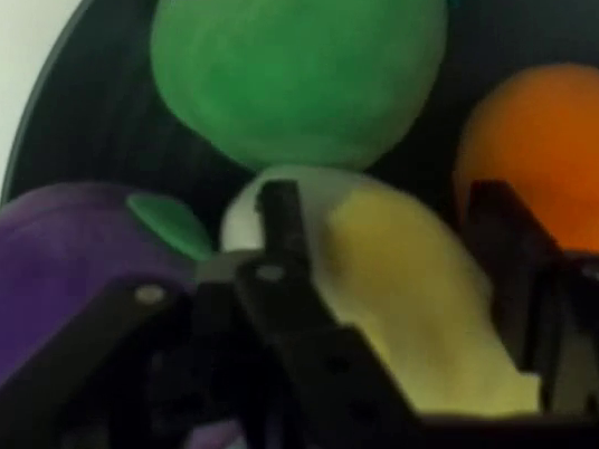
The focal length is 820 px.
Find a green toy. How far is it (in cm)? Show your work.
Position in the image: (301, 16)
Endpoints: (159, 2), (445, 2)
Span in pixels = 445 - 159 = 286 px
Actual span: about 6.2 cm
Depth = focal length * actual span / span in pixels = 820 * 6.2 / 286 = 17.8 cm
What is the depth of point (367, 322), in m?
0.141
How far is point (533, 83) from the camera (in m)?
0.176
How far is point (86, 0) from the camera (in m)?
0.195
